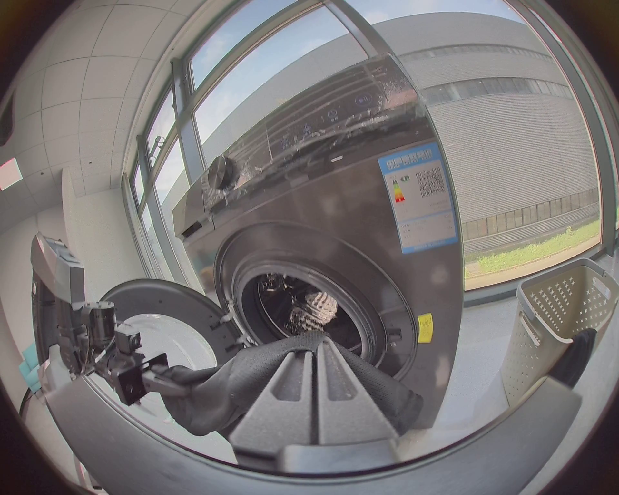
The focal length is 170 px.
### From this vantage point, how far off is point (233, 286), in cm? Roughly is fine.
Around 37 cm.

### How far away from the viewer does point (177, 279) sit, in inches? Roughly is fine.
Looks like 81 in.

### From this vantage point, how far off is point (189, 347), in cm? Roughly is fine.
It's about 32 cm away.

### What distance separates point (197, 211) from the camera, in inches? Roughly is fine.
The depth is 12 in.

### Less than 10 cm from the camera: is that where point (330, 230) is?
No.

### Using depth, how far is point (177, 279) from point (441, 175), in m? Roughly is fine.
approx 2.91 m

